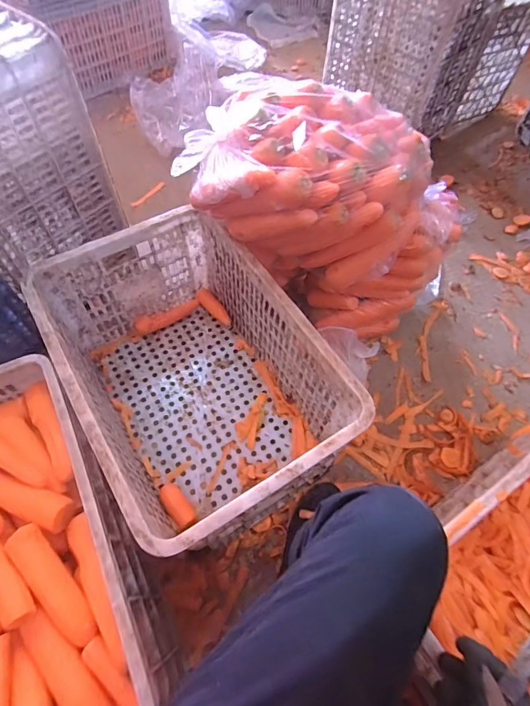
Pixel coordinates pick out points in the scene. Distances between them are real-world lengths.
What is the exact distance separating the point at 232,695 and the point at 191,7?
6.706ft

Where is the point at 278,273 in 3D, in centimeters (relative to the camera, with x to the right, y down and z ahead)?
(2.7, -16.2, 81.7)

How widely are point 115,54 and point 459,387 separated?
147.1cm

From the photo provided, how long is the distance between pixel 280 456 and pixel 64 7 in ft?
4.46

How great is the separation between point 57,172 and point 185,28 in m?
1.11

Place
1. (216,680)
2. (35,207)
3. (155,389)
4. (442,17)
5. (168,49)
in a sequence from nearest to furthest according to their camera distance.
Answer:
(216,680), (35,207), (155,389), (442,17), (168,49)

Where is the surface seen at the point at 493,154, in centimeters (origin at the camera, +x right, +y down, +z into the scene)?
(77.3, -67.2, 136.2)

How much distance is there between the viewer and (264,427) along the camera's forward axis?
81.4 cm

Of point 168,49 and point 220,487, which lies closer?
point 220,487

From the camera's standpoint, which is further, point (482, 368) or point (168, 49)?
point (168, 49)

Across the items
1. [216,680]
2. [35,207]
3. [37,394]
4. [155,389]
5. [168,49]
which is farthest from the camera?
[168,49]

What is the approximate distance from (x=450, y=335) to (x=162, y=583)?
2.639 ft

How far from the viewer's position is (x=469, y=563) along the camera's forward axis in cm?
61.8

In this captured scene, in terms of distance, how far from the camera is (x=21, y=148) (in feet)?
2.11

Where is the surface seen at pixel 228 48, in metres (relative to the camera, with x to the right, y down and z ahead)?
(-0.136, -1.133, 1.498)

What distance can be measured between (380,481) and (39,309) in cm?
68.0

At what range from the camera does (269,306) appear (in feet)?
2.28

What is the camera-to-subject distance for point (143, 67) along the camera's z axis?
1417 millimetres

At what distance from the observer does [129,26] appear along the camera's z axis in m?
1.30

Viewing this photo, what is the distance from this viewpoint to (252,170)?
565 mm

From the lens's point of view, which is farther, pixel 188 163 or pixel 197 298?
pixel 197 298

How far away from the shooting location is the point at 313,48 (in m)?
1.54

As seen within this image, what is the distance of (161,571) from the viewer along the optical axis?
69.4 cm
